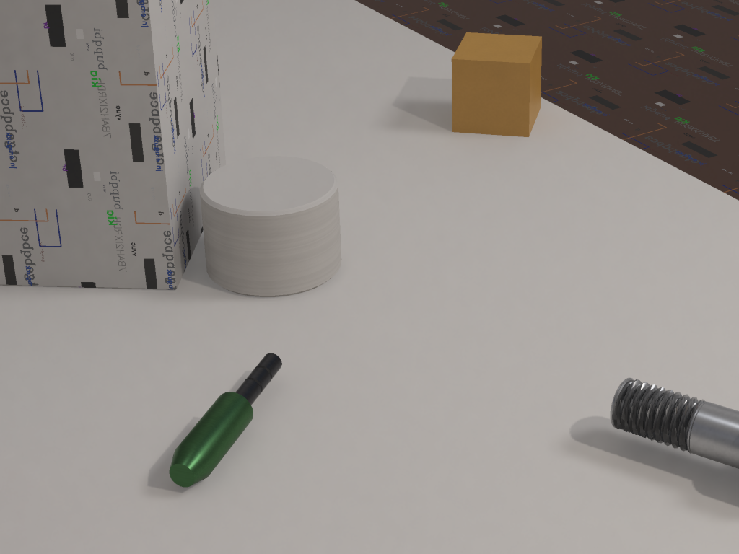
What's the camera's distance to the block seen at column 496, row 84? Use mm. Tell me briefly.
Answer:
Maybe 674 mm.
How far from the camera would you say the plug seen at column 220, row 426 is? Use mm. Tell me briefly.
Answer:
Approximately 474 mm.
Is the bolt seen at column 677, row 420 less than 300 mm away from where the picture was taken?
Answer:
No.
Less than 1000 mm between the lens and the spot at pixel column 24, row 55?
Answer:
Yes.
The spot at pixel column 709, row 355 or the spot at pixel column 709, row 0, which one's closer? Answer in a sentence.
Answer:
The spot at pixel column 709, row 355 sits closer.
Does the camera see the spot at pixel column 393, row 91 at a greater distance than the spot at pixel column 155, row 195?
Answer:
Yes.
